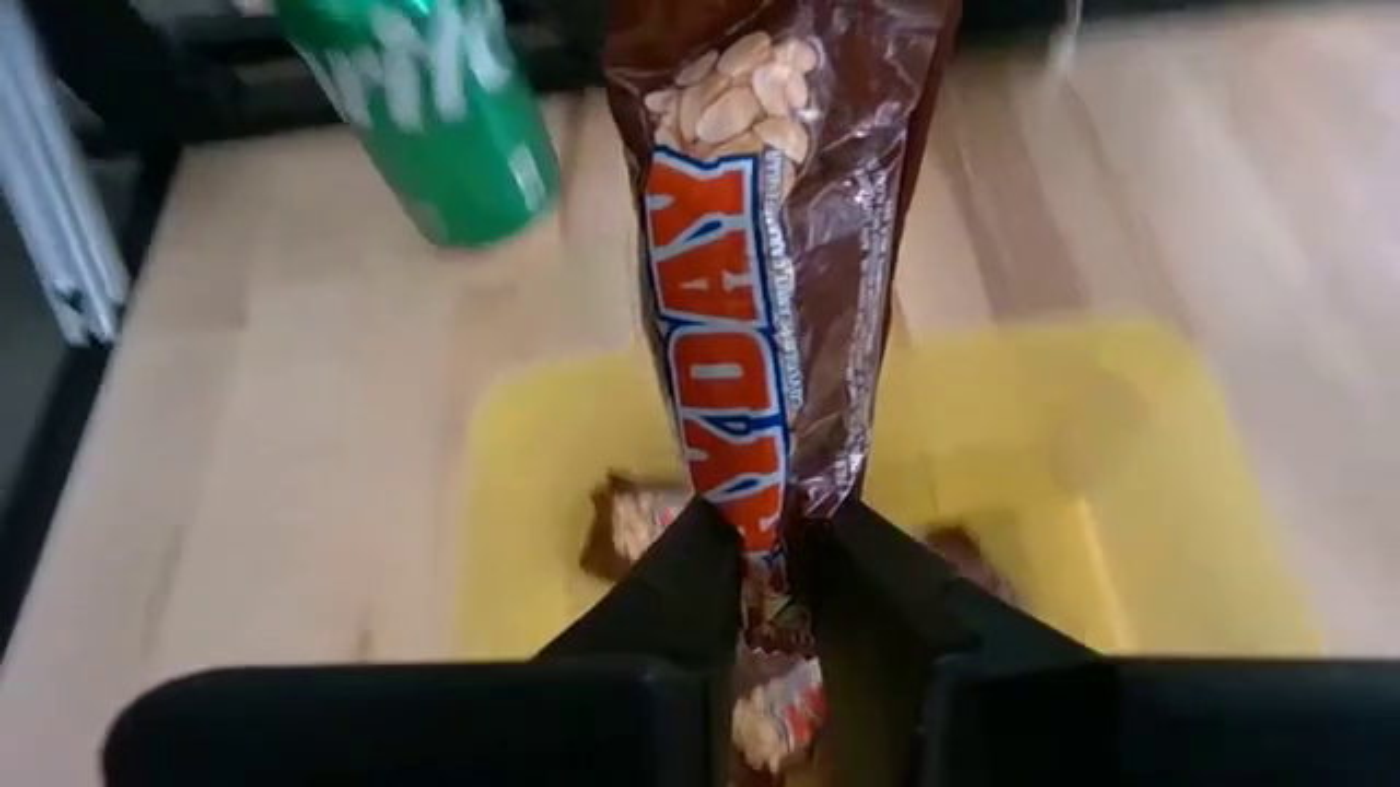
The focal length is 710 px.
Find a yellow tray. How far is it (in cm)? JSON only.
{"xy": [1057, 436], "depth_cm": 21.0}
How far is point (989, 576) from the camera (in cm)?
19.2
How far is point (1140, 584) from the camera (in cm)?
20.4
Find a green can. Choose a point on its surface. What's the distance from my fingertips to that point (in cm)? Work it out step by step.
Where the fingertips would meet: at (781, 513), depth ~ 10.9 cm
Green can: at (410, 62), depth ~ 20.8 cm
Forward = object depth - fingertip depth = 20.8 - 10.9 = 9.9 cm
Right of the fingertips ~ -10.0 cm
Down from the fingertips ~ -11.7 cm
Total distance = sqrt(forward**2 + right**2 + down**2) = sqrt(9.9**2 + (-10.0)**2 + (-11.7)**2) = 18.3 cm
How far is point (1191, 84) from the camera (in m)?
0.302
